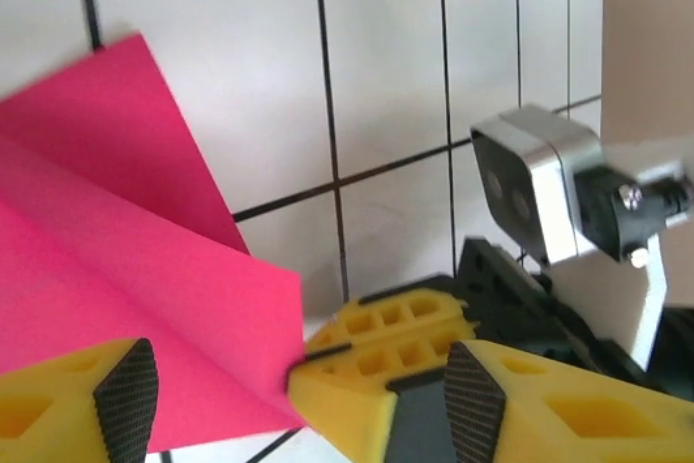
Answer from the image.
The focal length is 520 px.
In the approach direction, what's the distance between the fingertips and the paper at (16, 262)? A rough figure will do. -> 0.04m.
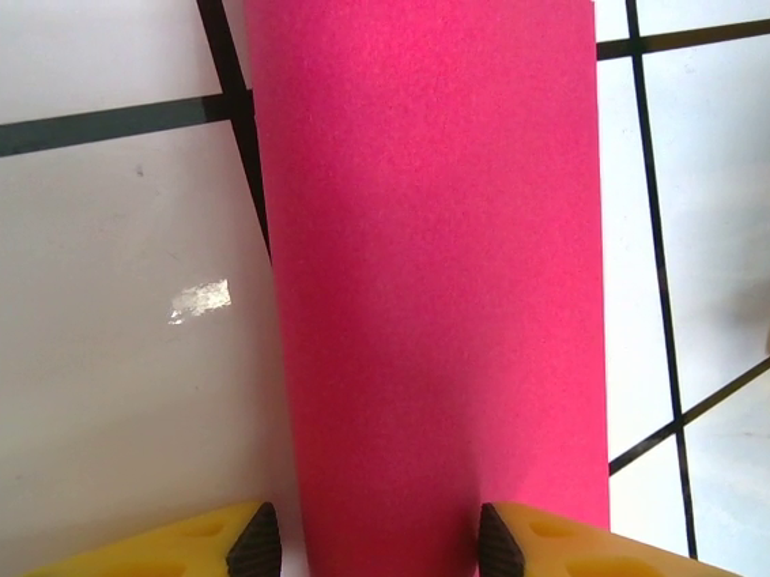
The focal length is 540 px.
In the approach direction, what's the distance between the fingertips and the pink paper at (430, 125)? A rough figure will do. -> 0.02m.
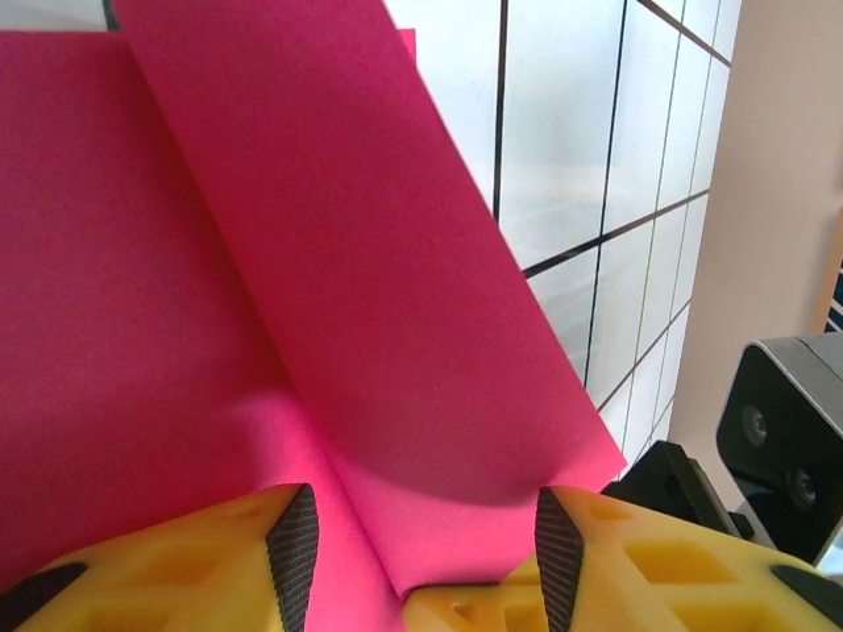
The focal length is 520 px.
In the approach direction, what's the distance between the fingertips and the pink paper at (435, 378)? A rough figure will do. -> 0.01m.
